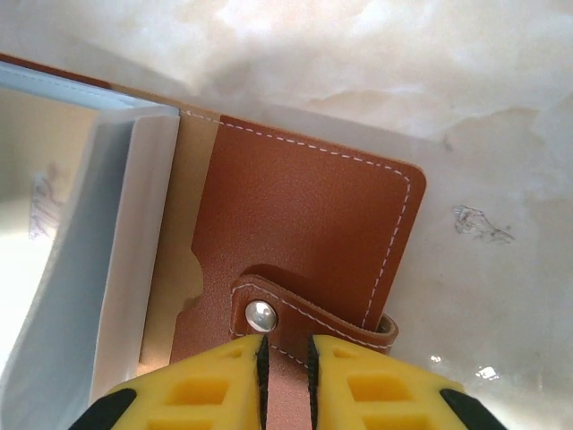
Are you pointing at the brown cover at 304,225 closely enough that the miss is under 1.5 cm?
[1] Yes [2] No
[2] No

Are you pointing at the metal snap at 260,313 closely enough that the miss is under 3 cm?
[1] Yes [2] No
[1] Yes

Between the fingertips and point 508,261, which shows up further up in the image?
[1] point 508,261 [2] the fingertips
[1] point 508,261

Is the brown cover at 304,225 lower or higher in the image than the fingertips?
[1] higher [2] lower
[1] higher

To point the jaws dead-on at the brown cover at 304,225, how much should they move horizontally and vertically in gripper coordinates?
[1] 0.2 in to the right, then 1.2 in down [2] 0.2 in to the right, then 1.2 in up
[2] 0.2 in to the right, then 1.2 in up

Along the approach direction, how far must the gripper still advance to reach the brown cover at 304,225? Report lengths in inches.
0.6 in

